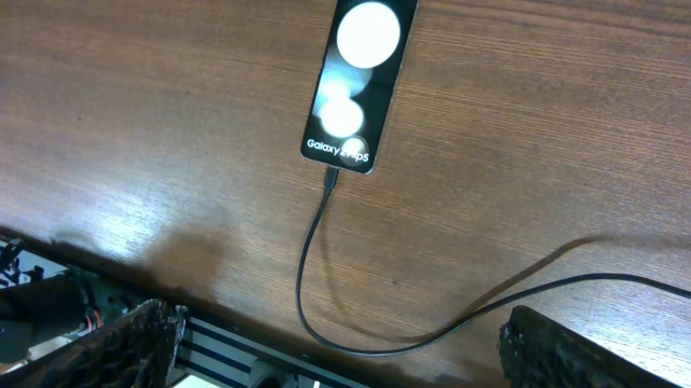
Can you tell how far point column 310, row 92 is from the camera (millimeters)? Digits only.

326

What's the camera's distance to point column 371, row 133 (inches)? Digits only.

12.0

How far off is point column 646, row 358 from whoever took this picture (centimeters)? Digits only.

25.8

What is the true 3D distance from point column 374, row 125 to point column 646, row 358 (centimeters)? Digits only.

27.3

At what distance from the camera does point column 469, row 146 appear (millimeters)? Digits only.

289

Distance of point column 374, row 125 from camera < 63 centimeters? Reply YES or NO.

YES

